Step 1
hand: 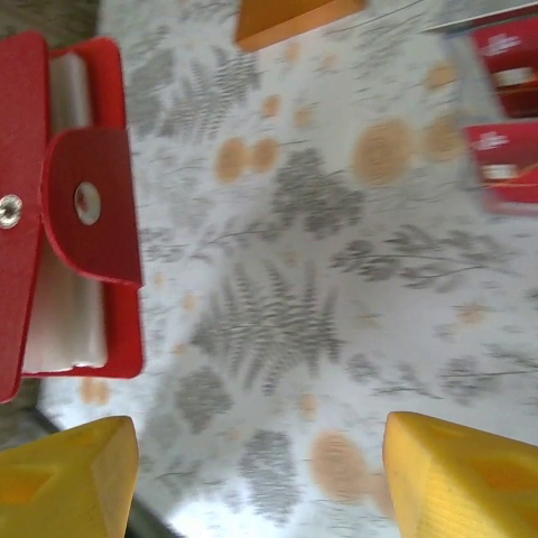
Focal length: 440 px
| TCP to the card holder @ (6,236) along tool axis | 45 millimetres. |
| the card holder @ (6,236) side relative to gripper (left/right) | Left. |
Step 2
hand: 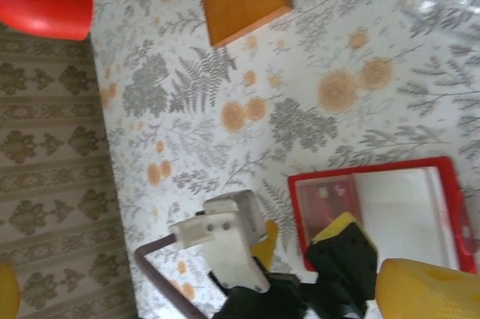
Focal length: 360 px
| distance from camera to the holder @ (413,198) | 318 millimetres. |
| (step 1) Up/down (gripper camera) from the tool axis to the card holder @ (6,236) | Up. |
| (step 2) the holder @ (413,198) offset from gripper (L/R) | Right: 196 millimetres. |
